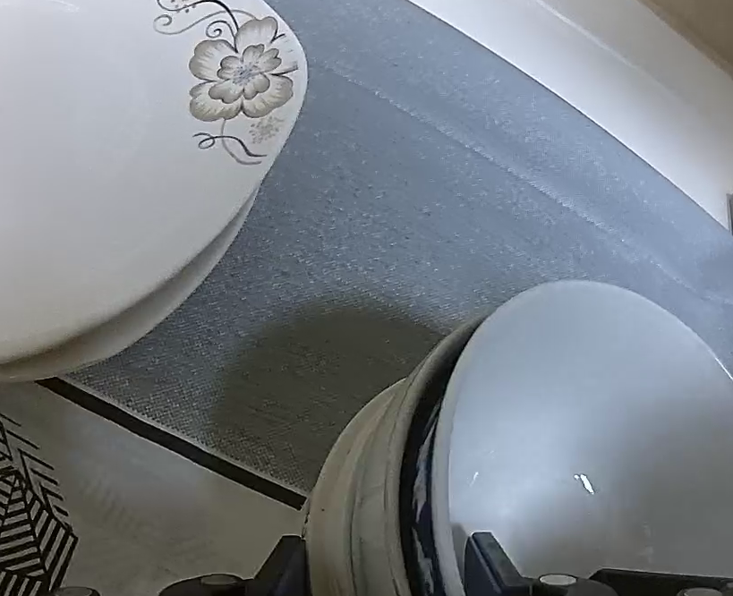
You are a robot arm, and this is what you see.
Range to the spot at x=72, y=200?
21.3 centimetres from the camera.

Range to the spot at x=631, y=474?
18.6 centimetres from the camera.

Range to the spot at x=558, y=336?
16.3 centimetres from the camera.

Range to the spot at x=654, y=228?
36.6 centimetres from the camera.

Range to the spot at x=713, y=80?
48.2 centimetres from the camera.

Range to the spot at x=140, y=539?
17.6 centimetres from the camera.

